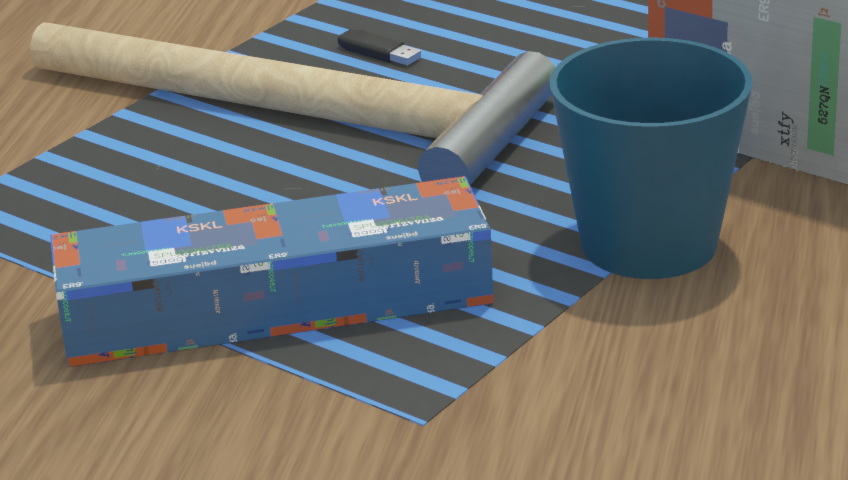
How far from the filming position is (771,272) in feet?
2.977

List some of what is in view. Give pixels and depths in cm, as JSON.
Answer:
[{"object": "USB stick", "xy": [378, 47], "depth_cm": 110.7}, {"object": "box", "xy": [271, 270], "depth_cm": 86.4}]

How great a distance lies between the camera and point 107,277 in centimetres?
85.5

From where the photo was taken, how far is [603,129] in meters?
0.863

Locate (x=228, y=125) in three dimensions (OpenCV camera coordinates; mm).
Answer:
(-99, -58, 1053)

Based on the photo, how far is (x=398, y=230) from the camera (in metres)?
0.877

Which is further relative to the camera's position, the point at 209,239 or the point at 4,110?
the point at 4,110

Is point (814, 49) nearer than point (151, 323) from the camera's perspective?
No

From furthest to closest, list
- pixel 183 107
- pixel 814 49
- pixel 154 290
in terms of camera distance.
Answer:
pixel 183 107, pixel 814 49, pixel 154 290

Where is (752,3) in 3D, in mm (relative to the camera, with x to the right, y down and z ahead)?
(151, -109, 958)

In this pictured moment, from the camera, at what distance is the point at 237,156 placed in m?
1.023

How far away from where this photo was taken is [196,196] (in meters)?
0.990

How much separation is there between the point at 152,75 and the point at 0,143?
86 mm

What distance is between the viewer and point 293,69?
3.435ft

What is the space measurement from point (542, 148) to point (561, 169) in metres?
0.024

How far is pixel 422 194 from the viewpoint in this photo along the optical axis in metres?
0.903

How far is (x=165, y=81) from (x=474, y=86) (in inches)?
6.29

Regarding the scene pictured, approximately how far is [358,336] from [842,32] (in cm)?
26.0
